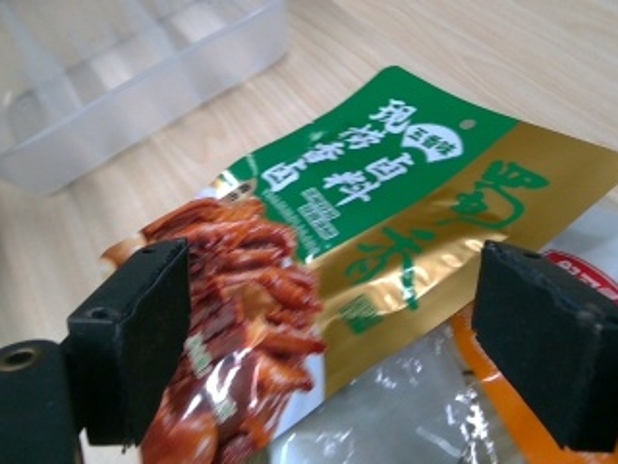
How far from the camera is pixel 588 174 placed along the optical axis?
186 mm

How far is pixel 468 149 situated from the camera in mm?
219

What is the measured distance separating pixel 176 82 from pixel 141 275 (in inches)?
8.84

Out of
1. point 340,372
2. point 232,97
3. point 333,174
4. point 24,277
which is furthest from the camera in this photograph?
point 232,97

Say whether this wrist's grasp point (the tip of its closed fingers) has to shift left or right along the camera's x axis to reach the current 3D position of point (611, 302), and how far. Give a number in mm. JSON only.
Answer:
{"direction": "right", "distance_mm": 45}

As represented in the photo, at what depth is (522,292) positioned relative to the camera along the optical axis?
8.1cm

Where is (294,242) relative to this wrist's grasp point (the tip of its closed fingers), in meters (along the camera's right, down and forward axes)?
(-0.011, -0.001, 0.091)

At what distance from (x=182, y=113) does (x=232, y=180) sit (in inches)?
3.15

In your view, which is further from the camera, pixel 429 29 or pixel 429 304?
pixel 429 29

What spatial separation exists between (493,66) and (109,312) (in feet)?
0.950

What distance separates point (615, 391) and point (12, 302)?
29.1 cm

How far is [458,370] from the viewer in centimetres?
17.0

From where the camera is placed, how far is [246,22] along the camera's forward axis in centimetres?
26.3

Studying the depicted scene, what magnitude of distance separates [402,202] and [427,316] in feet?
0.218

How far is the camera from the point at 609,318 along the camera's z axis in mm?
66

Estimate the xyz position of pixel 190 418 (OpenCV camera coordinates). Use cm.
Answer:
(-4.7, 7.3, 16.3)

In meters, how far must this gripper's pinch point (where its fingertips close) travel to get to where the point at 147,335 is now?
0.053

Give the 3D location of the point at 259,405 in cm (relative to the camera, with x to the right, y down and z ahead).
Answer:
(-1.9, 6.6, 15.9)

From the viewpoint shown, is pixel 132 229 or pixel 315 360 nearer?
pixel 315 360

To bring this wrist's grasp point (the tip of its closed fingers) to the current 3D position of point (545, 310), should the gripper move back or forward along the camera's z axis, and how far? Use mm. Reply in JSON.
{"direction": "back", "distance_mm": 37}

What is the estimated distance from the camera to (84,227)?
26.6 cm

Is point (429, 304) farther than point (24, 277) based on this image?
No

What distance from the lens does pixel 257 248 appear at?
0.691ft

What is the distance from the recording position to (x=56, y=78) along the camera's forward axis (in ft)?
1.115

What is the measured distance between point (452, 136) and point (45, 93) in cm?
31.7

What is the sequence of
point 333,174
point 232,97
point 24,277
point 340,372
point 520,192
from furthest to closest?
point 232,97 → point 24,277 → point 333,174 → point 520,192 → point 340,372

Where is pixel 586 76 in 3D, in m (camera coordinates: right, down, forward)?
(0.170, -0.096, 0.264)
